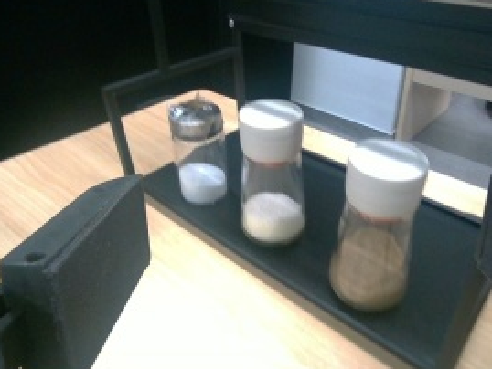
**Pushing the brown-spice jar away from the metal-capped shaker: right or left, camera view?**
right

**From this camera angle, which side of the brown-spice jar should you avoid searching to find the metal-capped shaker: left or right?**
right

**With depth measured from the camera, does `depth(the brown-spice jar) > depth(the metal-capped shaker)` hold?**
no

